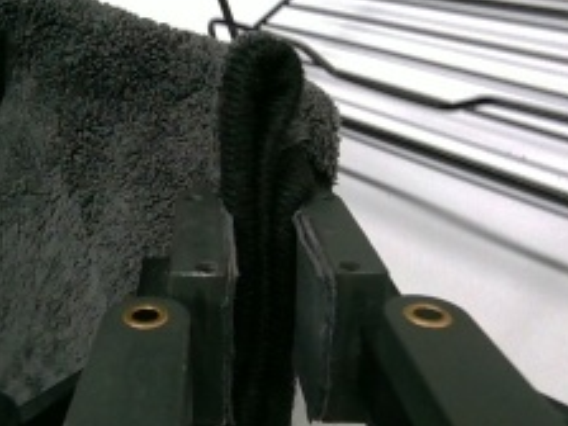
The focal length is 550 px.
Does the gap between the lens and pixel x=267, y=396 exceed 18 cm?
Answer: No.
Find out if pixel x=363, y=158 is farther than 14 cm from the camera
Answer: Yes.
Depth-wise, which is further back, pixel x=193, y=107 or pixel x=277, y=333?
Answer: Pixel x=193, y=107.
Need to know if pixel x=11, y=366 is further from the camera than pixel x=270, y=145.
Answer: Yes.
